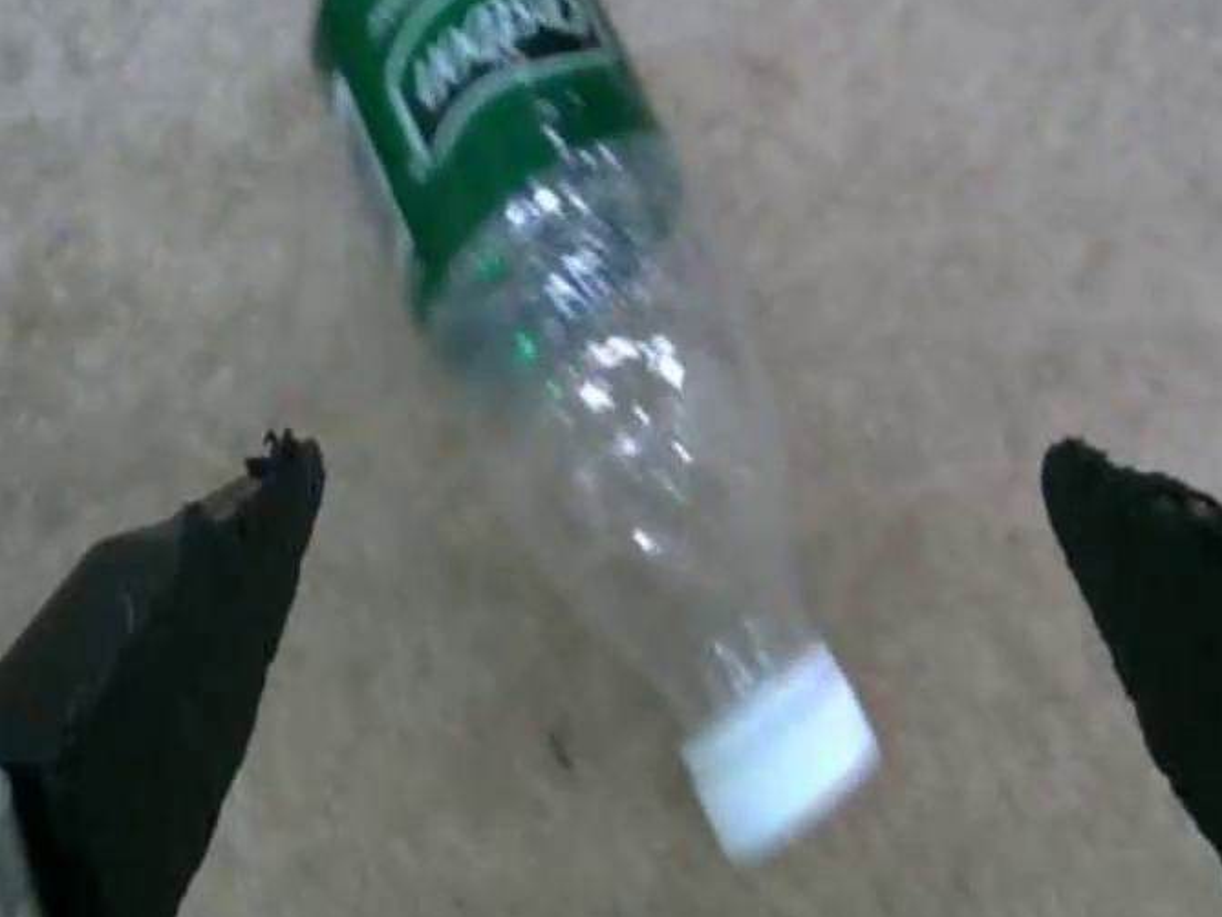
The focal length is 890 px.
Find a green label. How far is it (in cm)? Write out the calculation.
Pixel: (469, 53)
Edge pixels: (348, 128), (601, 6)
Size in the image = √((601 − 348)² + (128 − 6)²) = 281 px
Physical size ≈ 4.9 cm
Distance from the camera = focal length × physical size / size in the image = 890 × 4.9 / 281 = 15.5 cm
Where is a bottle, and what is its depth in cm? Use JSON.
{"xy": [513, 149], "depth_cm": 14.8}
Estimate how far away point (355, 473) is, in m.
0.184
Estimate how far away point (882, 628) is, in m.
0.183
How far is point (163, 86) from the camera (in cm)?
20.4
